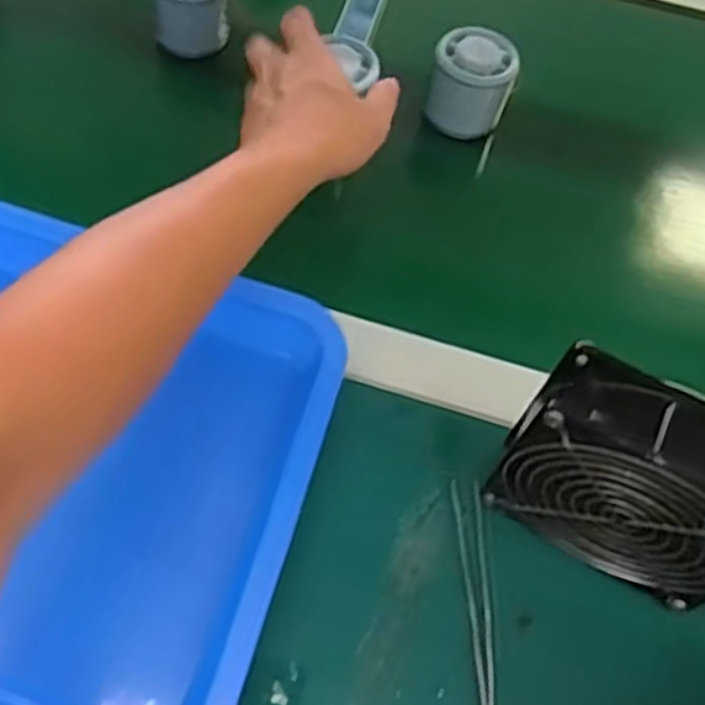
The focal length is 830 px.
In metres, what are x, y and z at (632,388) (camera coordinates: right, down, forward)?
(0.125, 0.016, 0.383)

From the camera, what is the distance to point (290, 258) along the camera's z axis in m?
0.637

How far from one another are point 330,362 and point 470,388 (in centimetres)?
8.7

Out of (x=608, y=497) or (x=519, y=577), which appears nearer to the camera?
(x=608, y=497)

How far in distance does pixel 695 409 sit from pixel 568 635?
5.57 inches

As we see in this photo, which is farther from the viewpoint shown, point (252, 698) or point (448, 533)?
point (448, 533)

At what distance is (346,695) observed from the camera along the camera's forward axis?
0.411 meters

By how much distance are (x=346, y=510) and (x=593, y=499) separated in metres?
0.129

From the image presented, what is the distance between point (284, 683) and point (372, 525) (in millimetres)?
91

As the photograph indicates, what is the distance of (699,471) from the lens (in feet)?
1.240

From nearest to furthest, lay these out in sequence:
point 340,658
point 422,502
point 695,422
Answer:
point 695,422, point 340,658, point 422,502

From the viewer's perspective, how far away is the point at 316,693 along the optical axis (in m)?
0.409

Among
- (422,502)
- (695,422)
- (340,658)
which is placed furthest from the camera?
(422,502)

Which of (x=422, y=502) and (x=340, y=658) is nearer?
(x=340, y=658)

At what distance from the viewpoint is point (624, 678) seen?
17.03 inches

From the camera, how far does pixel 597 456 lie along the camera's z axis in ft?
1.222

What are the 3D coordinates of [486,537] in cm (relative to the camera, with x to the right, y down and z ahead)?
(7.0, 9.8, 44.9)

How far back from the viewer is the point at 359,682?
414 millimetres

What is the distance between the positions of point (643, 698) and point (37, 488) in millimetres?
315

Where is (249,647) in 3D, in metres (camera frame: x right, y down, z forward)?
(-0.047, 0.135, 0.383)

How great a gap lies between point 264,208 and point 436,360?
152 mm

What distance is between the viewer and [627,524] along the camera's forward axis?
1.326 ft

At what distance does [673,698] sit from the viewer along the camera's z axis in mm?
430
